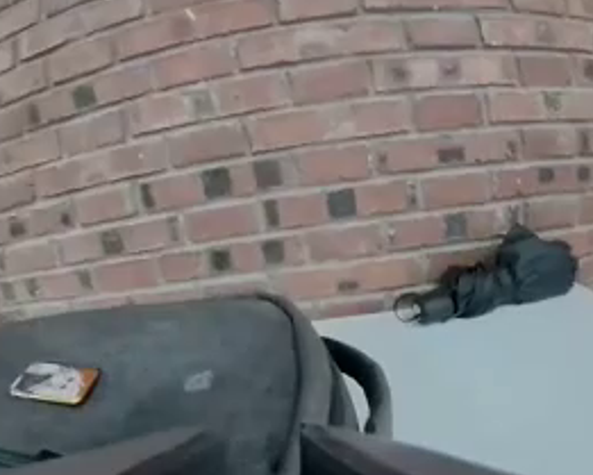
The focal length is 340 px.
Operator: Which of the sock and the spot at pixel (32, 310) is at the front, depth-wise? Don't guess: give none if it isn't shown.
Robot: none
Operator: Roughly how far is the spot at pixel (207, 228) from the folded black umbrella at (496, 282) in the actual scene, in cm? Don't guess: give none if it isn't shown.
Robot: Estimated: 42.7 centimeters.
